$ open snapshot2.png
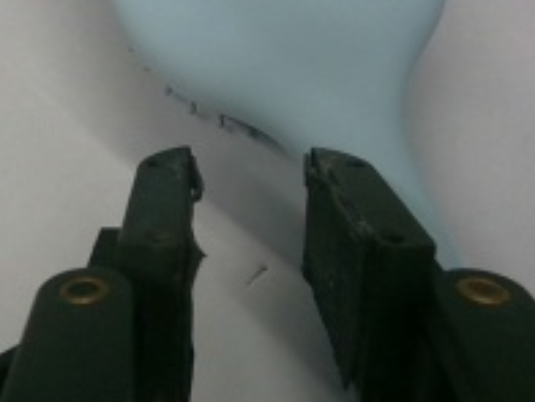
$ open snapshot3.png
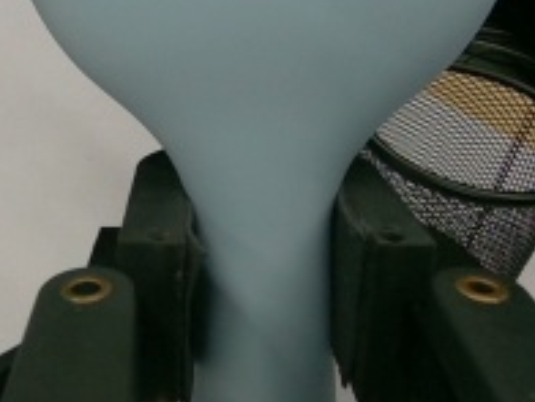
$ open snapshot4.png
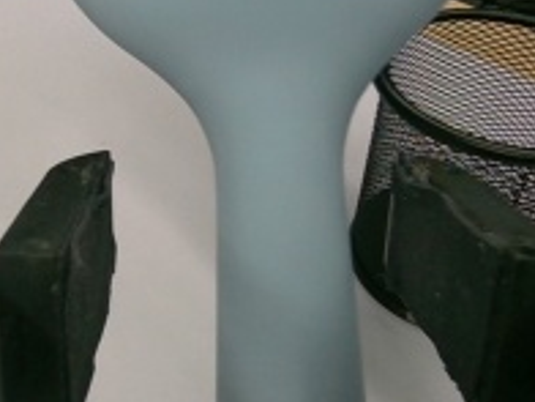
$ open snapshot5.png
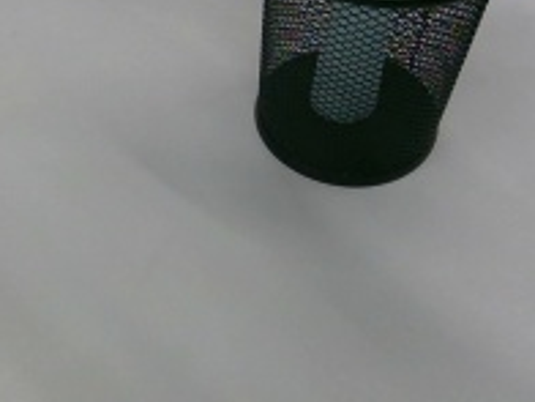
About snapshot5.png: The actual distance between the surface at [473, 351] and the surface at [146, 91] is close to eighteen centimetres.
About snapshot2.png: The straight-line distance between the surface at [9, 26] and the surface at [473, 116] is twelve centimetres.
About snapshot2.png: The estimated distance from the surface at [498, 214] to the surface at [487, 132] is two centimetres.
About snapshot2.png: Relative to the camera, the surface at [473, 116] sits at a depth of fifteen centimetres.
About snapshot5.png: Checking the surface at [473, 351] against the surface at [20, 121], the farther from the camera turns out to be the surface at [20, 121].
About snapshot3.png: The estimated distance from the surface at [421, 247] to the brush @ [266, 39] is three centimetres.
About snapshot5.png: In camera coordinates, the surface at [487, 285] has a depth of twenty-four centimetres.
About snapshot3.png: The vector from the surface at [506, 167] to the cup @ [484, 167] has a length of one centimetre.
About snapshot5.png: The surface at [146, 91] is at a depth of twenty-nine centimetres.
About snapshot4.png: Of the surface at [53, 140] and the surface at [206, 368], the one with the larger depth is the surface at [53, 140].
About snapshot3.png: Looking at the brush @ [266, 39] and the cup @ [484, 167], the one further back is the cup.
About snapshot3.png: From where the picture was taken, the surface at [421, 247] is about seven centimetres away.
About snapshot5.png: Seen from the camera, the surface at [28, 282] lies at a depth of twenty-two centimetres.
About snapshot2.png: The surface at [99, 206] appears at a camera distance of fourteen centimetres.
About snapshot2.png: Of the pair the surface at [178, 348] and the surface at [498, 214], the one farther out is the surface at [498, 214].
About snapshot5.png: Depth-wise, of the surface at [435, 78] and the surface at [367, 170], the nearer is the surface at [435, 78].
